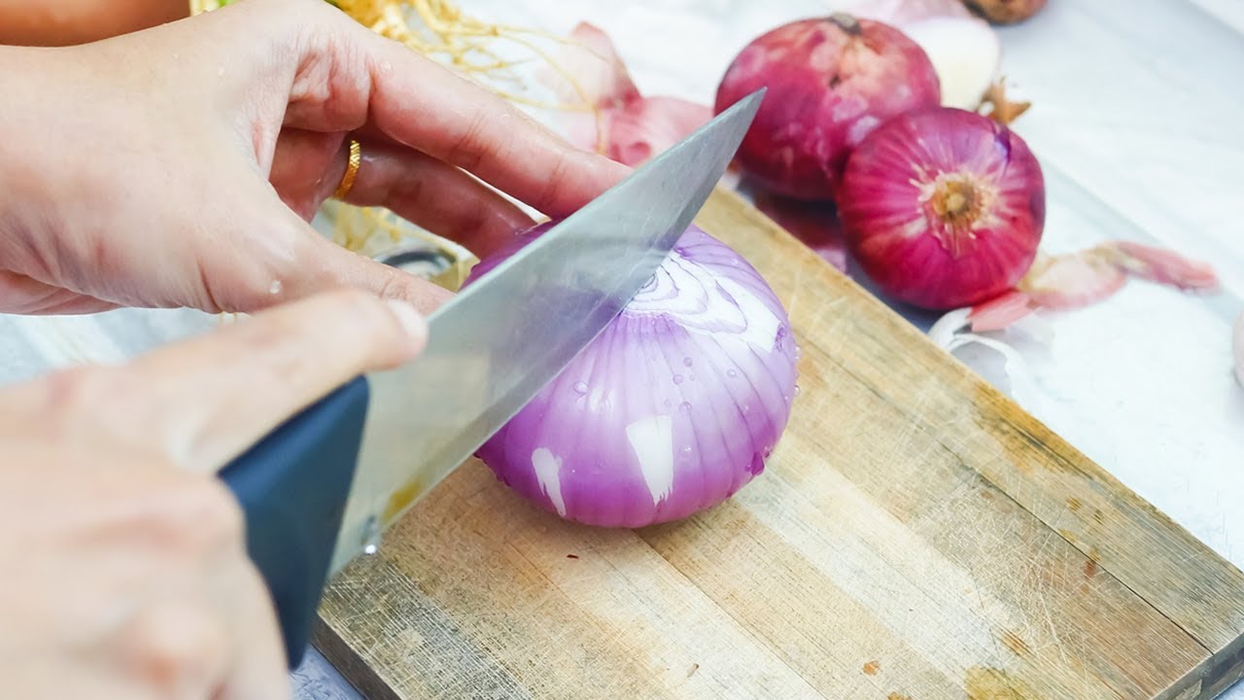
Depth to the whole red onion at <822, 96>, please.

642 millimeters

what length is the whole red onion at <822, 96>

74 millimeters

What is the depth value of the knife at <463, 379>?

460 millimeters

